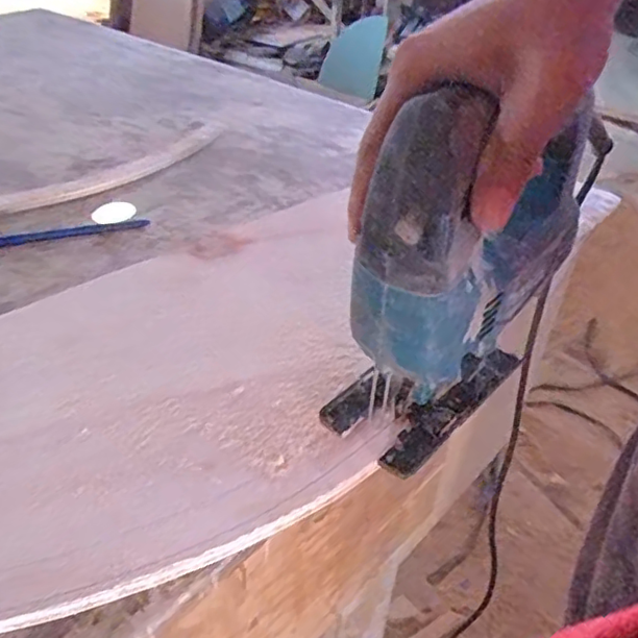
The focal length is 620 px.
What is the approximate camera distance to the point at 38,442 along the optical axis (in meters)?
0.362

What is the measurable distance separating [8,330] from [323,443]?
242 mm

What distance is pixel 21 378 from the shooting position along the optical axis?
1.315 ft

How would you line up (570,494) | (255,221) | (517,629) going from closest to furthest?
(255,221), (517,629), (570,494)

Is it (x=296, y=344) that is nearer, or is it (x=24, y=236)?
(x=296, y=344)

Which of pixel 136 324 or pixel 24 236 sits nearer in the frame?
pixel 136 324

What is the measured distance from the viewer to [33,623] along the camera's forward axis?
0.288 m

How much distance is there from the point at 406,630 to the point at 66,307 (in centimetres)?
93.8

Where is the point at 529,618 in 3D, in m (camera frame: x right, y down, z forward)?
(0.423, 0.603, 1.249)

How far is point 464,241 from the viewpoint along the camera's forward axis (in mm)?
288

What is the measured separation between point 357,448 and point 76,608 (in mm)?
167

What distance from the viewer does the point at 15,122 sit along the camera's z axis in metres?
0.755

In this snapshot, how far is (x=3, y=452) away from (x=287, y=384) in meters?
0.172

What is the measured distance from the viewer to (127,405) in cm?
38.8

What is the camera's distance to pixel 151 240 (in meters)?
0.566

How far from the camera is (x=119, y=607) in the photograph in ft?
0.979

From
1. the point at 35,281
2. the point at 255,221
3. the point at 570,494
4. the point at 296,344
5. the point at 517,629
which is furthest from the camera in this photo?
the point at 570,494

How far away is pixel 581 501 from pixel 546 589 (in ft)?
0.723

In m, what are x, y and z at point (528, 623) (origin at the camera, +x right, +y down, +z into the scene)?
(0.417, 0.608, 1.238)

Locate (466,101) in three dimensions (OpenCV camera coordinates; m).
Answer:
(0.063, -0.093, 0.267)

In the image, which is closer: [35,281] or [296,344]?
[296,344]

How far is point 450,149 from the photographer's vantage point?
26.3cm

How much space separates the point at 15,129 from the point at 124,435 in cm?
53.2
